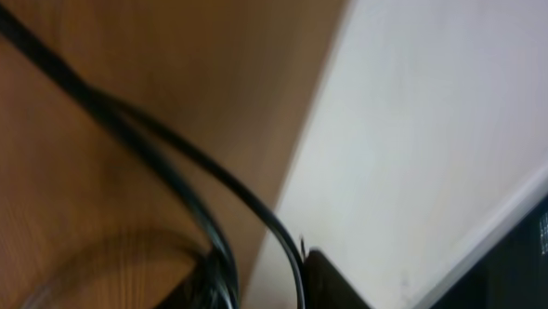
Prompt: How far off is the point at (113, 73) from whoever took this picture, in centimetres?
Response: ~21.6cm

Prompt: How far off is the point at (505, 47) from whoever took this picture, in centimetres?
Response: ~40.8cm

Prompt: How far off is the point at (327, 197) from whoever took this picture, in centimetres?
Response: ~66.7cm

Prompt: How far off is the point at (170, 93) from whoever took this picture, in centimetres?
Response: ~27.1cm

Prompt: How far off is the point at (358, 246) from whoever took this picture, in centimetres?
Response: ~67.2cm

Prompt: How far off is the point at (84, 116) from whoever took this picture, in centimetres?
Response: ~21.4cm

